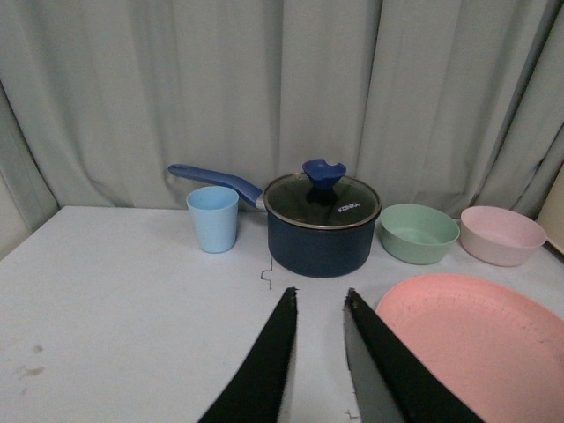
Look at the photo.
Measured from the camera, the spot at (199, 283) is 0.486 meters away.
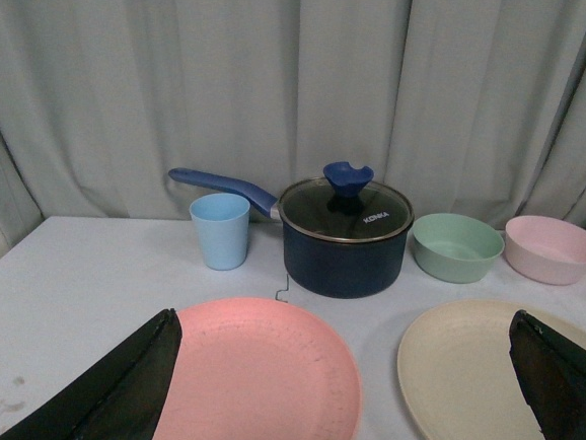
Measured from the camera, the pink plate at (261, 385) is 0.379 meters away.
